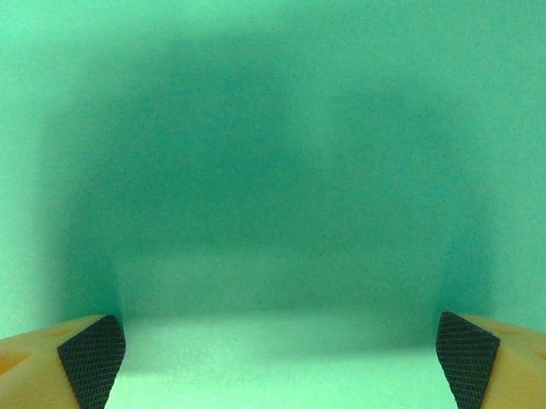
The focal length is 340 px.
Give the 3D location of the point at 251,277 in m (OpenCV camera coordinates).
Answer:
(-0.006, 0.020, 0.094)

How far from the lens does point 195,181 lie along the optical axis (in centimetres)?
9.0

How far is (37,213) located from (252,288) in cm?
6.2

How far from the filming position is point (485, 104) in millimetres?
91

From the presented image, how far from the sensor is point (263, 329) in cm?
9.6

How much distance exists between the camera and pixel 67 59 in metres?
0.084

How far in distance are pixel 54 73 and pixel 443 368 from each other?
130 millimetres

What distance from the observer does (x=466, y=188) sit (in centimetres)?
9.3

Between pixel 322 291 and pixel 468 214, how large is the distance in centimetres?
4.7

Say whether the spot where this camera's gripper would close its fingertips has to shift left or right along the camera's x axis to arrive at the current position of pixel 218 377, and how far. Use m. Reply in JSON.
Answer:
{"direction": "left", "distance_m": 0.018}

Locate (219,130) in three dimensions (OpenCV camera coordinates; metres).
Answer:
(-0.014, -0.020, 0.088)

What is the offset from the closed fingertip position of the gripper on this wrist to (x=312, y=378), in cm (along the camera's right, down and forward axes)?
(1.0, 1.6, 0.6)

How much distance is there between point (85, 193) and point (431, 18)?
10.3 centimetres

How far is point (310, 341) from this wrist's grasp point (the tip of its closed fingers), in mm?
11

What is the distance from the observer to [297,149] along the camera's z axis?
90 mm

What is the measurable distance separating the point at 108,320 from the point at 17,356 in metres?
0.021

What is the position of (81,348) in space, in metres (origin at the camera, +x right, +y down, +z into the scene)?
(-0.045, 0.033, 0.077)

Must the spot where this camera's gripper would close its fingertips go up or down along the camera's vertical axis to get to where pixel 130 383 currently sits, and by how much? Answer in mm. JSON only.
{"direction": "down", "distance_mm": 17}

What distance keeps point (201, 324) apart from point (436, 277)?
6.9 centimetres

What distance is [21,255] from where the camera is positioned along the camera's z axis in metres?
0.090

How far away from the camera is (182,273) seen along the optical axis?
93 mm

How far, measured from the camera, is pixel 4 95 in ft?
0.278
